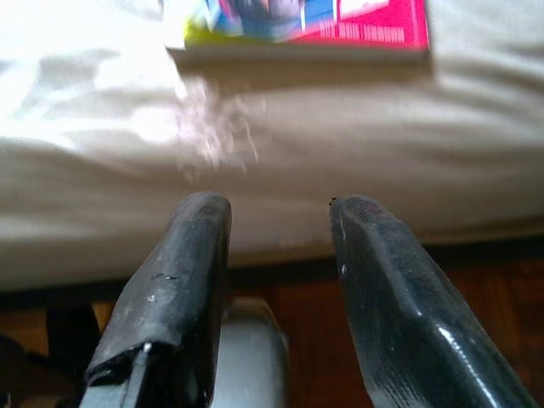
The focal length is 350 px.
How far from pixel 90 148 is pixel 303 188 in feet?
0.417

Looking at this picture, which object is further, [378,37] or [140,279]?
[378,37]

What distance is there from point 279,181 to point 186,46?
0.310 feet

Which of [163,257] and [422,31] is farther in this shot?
[422,31]

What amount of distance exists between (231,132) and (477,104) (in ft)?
0.470

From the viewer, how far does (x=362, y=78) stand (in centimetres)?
19.6

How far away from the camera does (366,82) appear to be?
196 millimetres

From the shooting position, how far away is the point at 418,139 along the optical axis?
197 mm

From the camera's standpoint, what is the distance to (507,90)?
7.62 inches

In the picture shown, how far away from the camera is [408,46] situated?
19.2cm

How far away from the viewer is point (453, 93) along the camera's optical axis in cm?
19.6

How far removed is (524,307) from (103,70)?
1.035 m

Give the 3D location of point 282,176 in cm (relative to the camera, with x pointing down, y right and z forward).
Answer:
(-1.4, 0.9, 20.3)

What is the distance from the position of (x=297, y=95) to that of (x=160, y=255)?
0.155 metres

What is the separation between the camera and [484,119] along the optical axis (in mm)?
196

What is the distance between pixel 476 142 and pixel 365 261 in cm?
17.0

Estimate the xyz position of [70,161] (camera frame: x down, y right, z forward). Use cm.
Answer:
(-2.2, -11.5, 20.0)

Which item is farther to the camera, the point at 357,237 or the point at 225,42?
the point at 225,42

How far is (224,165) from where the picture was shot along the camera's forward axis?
0.661 ft

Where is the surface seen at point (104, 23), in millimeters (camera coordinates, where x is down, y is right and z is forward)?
(-110, -101, 214)

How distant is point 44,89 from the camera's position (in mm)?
204
